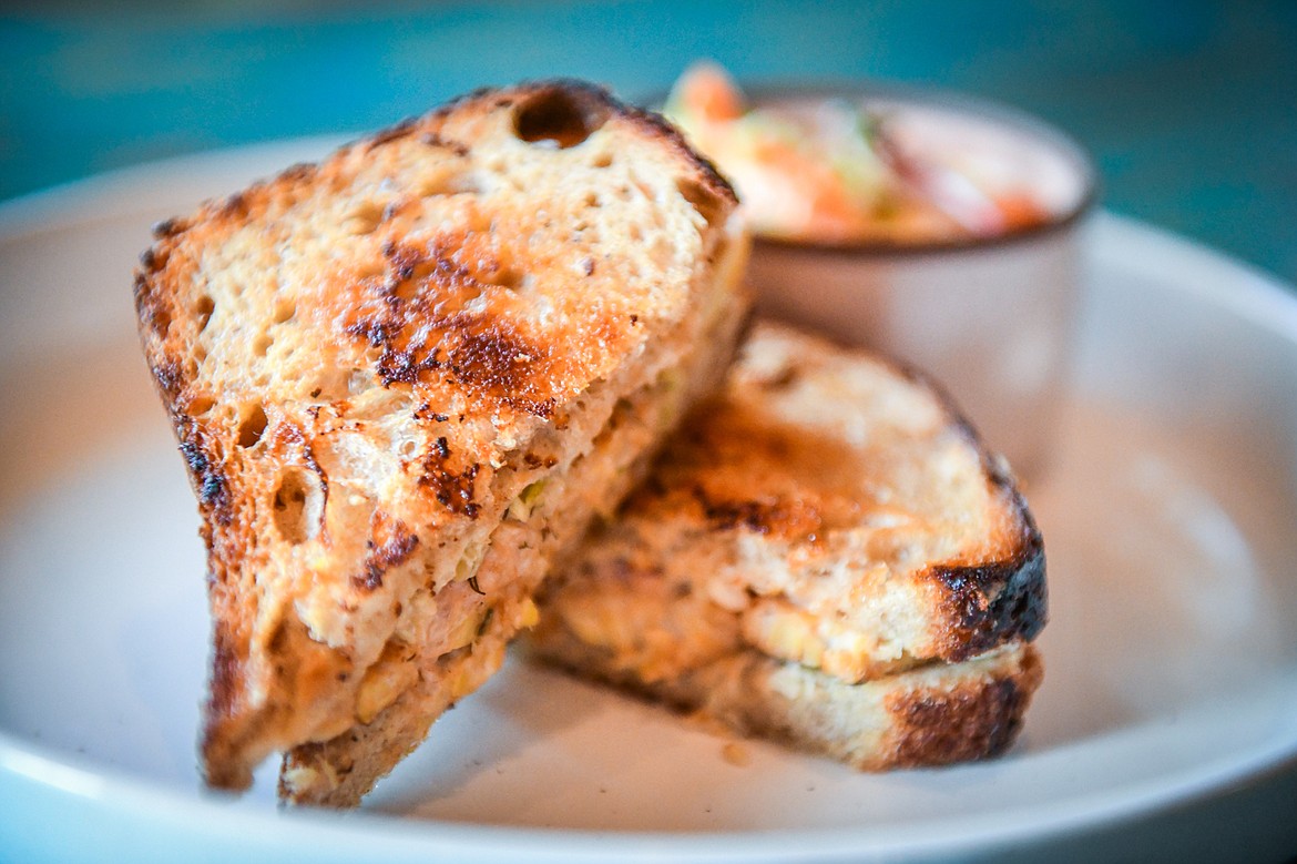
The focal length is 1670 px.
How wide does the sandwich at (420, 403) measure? About 2.9 inches.
